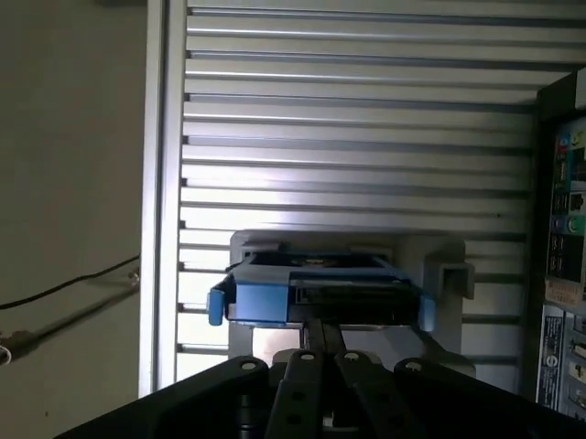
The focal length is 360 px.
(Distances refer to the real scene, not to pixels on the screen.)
**What distance is there between the spot at pixel x=301, y=219 and the spot at pixel x=105, y=252? Roughly is fine.**
101 cm.

**What distance is there between the spot at pixel x=388, y=220 and the spot at pixel x=439, y=118? Roughly is fine.**
10 cm.

**What distance is there between the spot at pixel x=543, y=398 and the spot at pixel x=264, y=343? Roughly is fine.**
25 cm.

**Which is closest to the camera between the spot at pixel x=105, y=252 and the spot at pixel x=264, y=343?**
The spot at pixel x=264, y=343.

